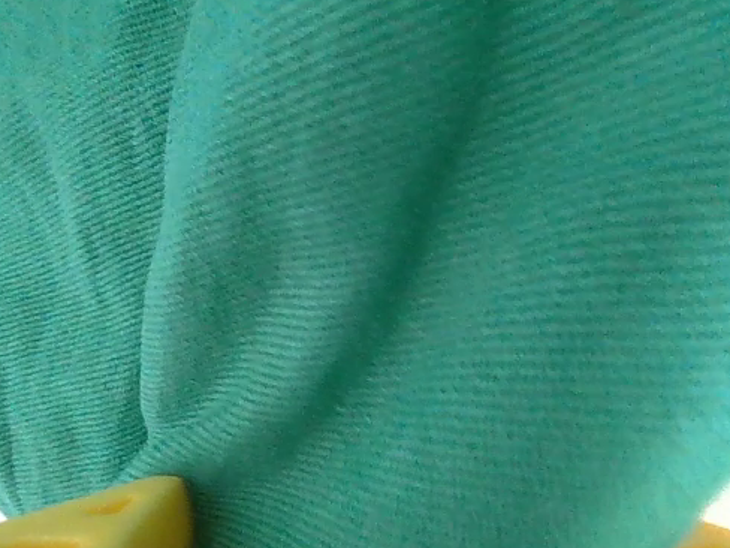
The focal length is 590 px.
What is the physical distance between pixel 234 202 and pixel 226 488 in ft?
0.138

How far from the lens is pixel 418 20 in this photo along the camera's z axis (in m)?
0.062

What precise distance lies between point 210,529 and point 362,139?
0.201 ft

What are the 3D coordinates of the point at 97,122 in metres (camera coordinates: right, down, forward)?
(-0.048, -0.027, 0.105)

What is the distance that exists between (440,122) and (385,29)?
1.1cm

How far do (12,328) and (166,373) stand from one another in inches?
2.37

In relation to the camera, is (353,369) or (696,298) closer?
(696,298)

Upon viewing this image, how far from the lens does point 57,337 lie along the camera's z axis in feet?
0.404

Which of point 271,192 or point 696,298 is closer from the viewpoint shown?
point 696,298

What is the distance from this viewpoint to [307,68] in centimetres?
6.7

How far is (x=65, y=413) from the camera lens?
123 mm

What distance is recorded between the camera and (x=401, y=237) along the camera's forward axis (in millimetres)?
70

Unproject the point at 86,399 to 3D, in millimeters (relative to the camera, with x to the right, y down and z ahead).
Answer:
(-58, 26, 120)

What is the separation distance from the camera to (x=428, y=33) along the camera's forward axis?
62mm

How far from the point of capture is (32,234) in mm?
123

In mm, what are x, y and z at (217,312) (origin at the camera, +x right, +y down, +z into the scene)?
(-22, 6, 87)

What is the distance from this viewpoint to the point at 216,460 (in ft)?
0.280

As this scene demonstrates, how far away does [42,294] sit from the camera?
124 millimetres

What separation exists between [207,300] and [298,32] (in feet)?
0.131
